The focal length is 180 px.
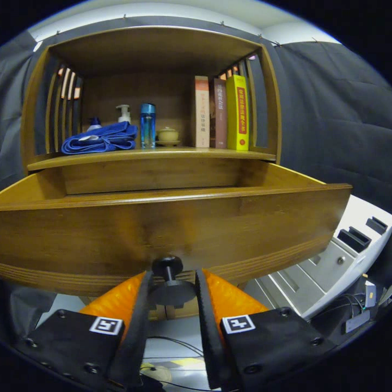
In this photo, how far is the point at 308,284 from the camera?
36.8 centimetres

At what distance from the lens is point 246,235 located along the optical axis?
15.8 cm

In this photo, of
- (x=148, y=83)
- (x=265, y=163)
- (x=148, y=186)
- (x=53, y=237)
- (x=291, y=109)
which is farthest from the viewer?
(x=291, y=109)

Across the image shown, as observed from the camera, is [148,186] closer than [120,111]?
Yes

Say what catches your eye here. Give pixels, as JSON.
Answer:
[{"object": "wooden cabinet", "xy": [150, 54]}]

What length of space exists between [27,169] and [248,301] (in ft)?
1.371

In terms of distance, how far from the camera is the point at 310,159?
3.709 feet

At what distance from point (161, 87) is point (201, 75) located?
186 millimetres

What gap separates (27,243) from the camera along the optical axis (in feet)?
0.339

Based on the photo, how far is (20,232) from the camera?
9.8 centimetres

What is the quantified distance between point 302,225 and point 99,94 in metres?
0.741

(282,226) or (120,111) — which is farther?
(120,111)

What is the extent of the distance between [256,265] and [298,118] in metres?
1.277

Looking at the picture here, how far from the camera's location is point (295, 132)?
1.020 meters

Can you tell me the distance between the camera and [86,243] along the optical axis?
11.9cm

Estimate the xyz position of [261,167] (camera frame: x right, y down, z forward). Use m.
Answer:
(0.155, -0.077, 0.394)

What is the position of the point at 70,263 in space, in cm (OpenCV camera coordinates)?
(-11.3, 7.1, 12.2)

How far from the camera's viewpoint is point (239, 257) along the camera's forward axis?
0.168m
